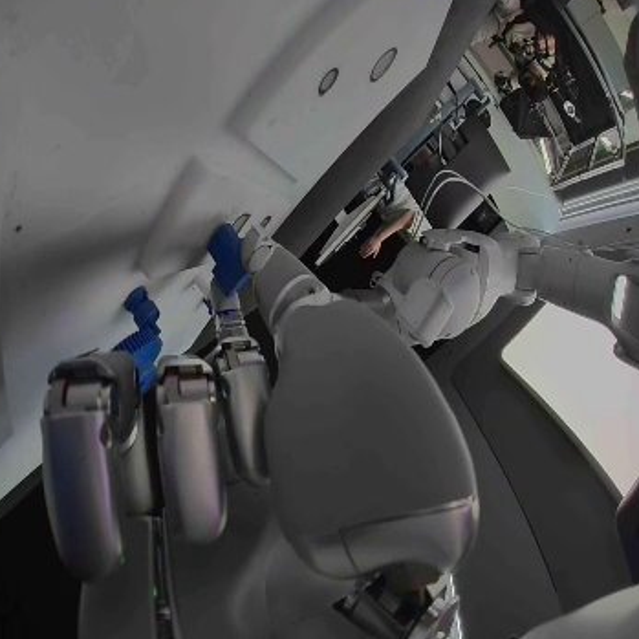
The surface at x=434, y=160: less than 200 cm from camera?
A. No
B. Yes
B.

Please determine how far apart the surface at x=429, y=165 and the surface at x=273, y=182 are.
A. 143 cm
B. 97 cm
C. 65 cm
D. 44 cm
A.

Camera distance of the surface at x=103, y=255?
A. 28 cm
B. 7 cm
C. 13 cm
B.

